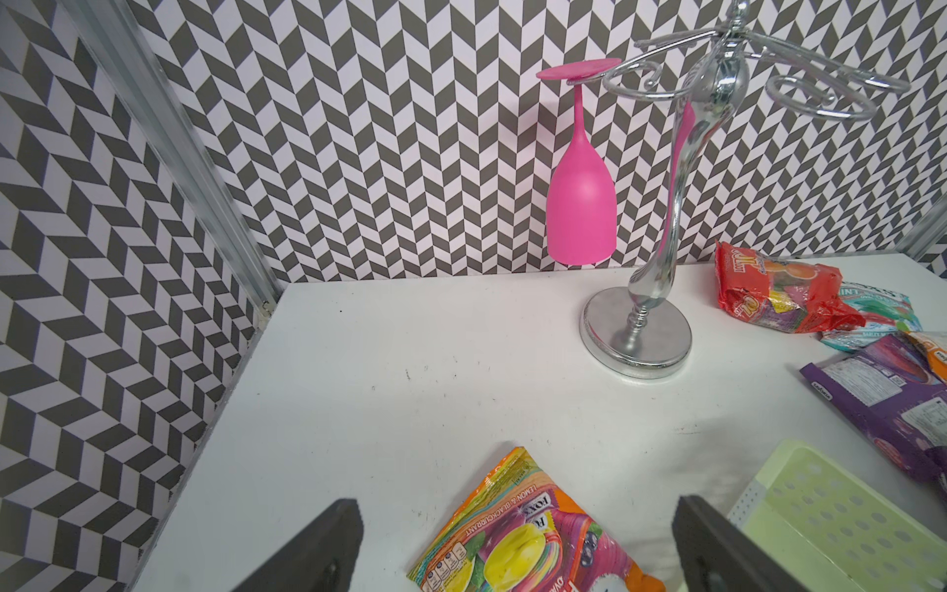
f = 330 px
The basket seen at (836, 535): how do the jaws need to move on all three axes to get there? Right by 27.5 cm, down by 18.5 cm, forward by 10.4 cm
